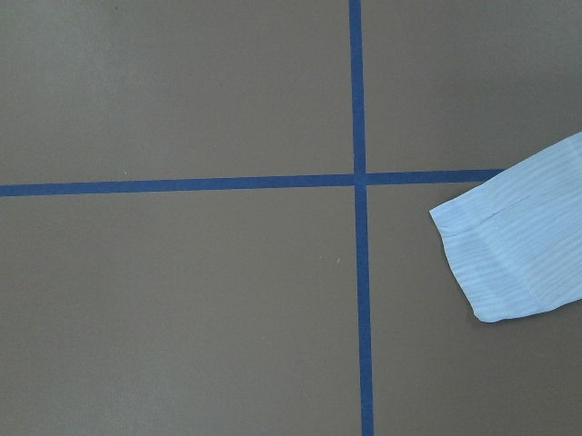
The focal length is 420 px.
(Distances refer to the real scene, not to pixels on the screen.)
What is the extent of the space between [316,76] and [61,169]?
0.239 meters

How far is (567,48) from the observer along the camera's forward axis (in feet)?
1.133

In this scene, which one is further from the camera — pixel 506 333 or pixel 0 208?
pixel 0 208

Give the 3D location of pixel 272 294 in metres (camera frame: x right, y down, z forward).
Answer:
(-0.016, 0.063, 0.359)

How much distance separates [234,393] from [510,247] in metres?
0.259

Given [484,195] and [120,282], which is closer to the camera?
[484,195]

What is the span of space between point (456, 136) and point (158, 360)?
31.5 centimetres

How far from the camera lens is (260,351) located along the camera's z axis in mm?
358

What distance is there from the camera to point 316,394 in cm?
35.4

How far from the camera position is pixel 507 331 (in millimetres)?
346

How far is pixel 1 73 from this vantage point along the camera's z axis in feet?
1.250

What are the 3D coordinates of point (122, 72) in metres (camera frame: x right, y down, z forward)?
(-0.149, -0.131, 0.373)

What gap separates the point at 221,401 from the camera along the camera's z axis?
14.15 inches

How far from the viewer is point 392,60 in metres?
0.356

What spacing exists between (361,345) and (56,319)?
266 mm

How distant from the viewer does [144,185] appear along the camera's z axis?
1.208 feet

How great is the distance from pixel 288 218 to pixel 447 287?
14.4 centimetres

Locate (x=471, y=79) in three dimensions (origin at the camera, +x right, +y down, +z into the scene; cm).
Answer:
(14.9, -11.7, 35.0)

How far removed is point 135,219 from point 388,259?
220 millimetres

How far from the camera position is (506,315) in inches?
13.30

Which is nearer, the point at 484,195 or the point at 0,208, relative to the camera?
the point at 484,195
